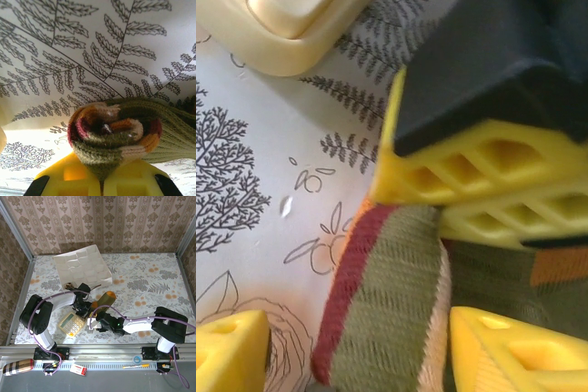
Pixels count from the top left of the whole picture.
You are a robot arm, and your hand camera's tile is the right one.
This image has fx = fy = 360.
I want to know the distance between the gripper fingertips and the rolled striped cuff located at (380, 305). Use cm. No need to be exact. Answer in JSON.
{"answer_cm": 1}
